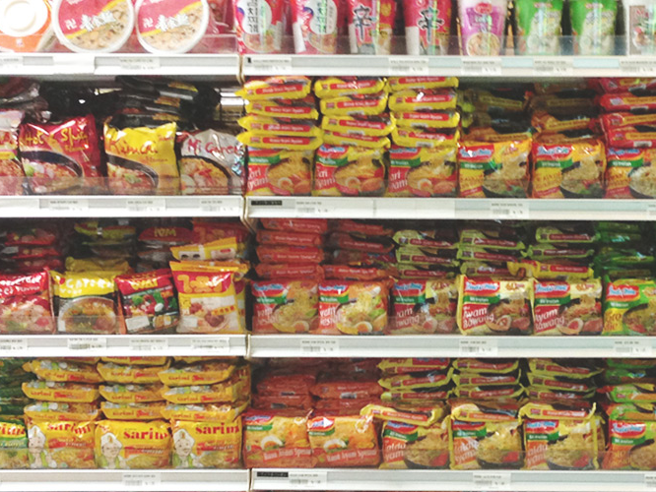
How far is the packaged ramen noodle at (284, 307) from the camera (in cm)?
216.2
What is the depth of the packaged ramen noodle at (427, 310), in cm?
217.6
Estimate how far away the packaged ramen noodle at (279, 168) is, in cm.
205.7
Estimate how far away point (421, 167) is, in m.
2.070
